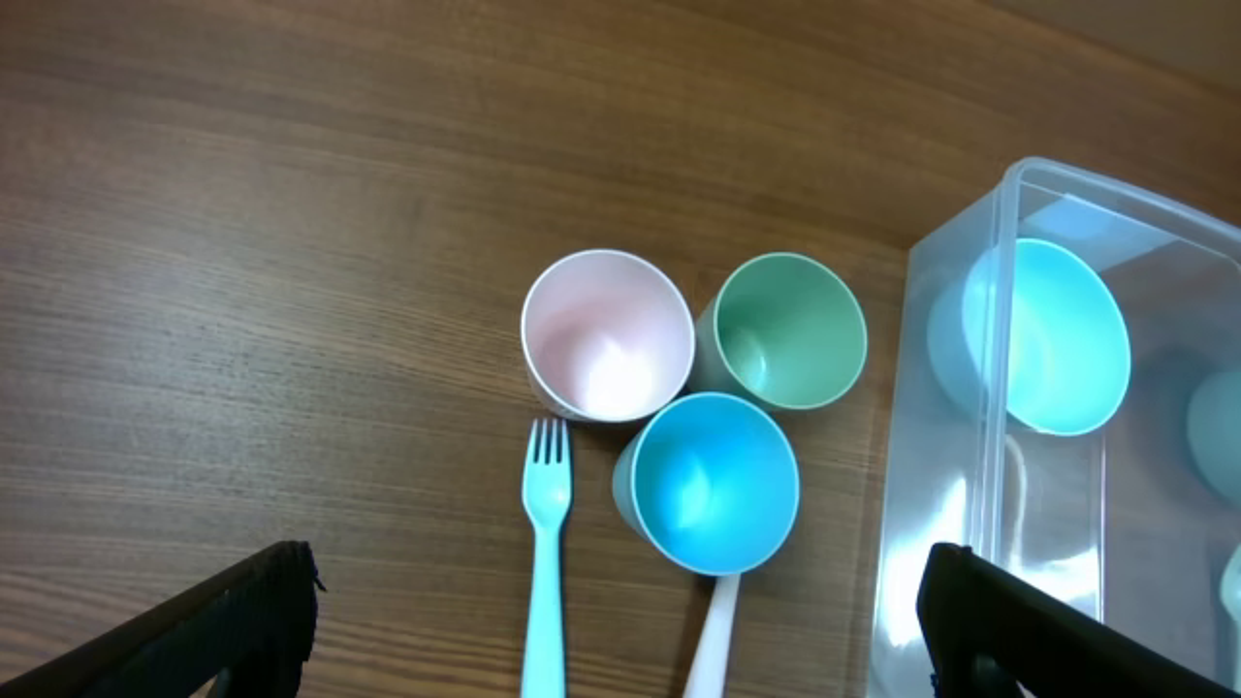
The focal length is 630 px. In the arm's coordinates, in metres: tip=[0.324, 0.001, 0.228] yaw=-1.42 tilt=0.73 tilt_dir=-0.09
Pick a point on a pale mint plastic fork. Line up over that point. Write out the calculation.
Pale mint plastic fork: at (549, 475)
Spot straight below the gripper: (519, 528)
Gap right in the picture: about 0.014 m
Gap up in the picture: about 0.027 m
Picture right, in the arm's axes = (cos(yaw), sin(yaw)) = (cos(-1.42), sin(-1.42)) = (0.150, -0.989)
Picture up, in the arm's axes = (-sin(yaw), cos(yaw)) = (0.989, 0.150)
Move = gap right * picture right + gap up * picture up = 0.014 * (0.150, -0.989) + 0.027 * (0.989, 0.150) = (0.029, -0.010) m
Target = tip + move = (0.324, 0.001) + (0.029, -0.010) = (0.353, -0.009) m
Distance to move = sqrt(0.029^2 + (-0.010)^2) = 0.031 m
Lined up before moving (within 0.02 m)? 0.031 >= 0.02, so no
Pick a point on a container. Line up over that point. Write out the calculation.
Container: at (1092, 510)
Spot straight below the gripper: (519, 528)
Gap right in the picture: about 0.370 m
Gap up in the picture: about 0.014 m
Picture right, in the arm's axes = (cos(yaw), sin(yaw)) = (cos(-1.42), sin(-1.42)) = (0.150, -0.989)
Picture up, in the arm's axes = (-sin(yaw), cos(yaw)) = (0.989, 0.150)
Move = gap right * picture right + gap up * picture up = 0.370 * (0.150, -0.989) + 0.014 * (0.989, 0.150) = (0.069, -0.364) m
Target = tip + move = (0.324, 0.001) + (0.069, -0.364) = (0.393, -0.363) m
Distance to move = sqrt(0.069^2 + (-0.364)^2) = 0.370 m
Lined up before moving (within 0.02 m)? 0.370 >= 0.02, so no
